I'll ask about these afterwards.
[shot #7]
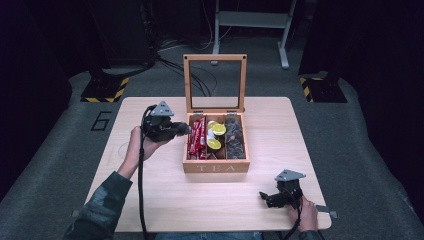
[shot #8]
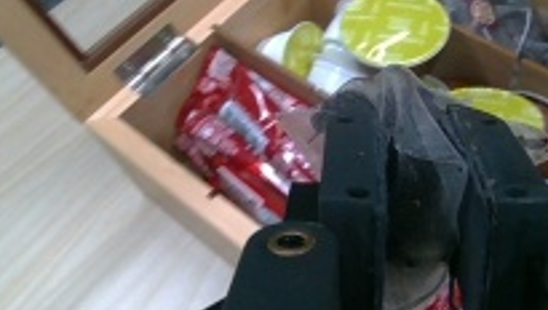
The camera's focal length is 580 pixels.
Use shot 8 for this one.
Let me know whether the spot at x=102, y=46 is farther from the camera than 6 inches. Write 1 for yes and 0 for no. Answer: 1
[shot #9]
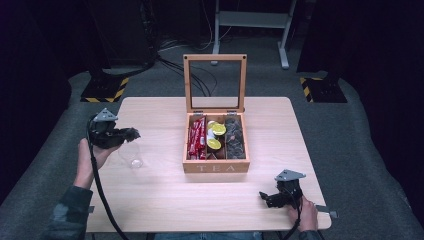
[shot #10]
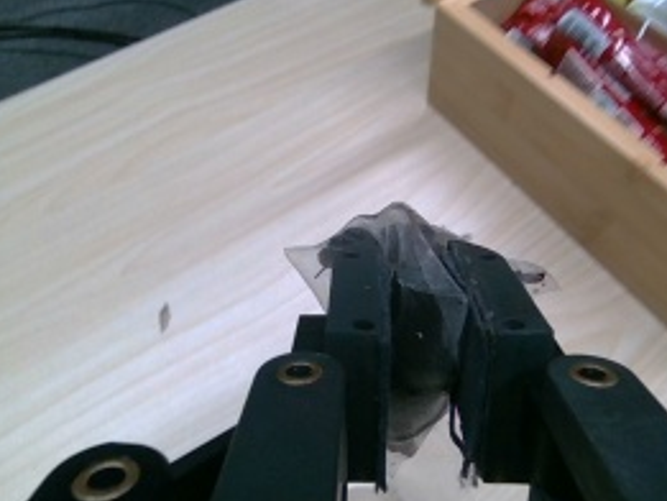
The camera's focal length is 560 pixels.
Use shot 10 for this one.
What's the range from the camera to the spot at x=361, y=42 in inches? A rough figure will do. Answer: ~16 inches
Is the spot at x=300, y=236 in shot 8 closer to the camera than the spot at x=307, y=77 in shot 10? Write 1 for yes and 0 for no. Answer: 1
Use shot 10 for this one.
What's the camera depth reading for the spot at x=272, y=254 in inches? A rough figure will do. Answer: ~13 inches
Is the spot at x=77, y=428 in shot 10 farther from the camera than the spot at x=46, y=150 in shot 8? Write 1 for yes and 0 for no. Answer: 0
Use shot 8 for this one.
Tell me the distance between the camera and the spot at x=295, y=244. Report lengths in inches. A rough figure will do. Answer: ~3 inches
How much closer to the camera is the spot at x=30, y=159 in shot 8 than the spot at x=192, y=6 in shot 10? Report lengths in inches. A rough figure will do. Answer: 44 inches
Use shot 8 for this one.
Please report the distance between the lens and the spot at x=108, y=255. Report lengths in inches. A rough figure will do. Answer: ~14 inches
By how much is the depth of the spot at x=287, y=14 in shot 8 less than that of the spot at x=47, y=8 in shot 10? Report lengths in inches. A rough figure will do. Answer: 47 inches
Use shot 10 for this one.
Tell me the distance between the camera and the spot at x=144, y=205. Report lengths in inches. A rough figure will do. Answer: ~14 inches
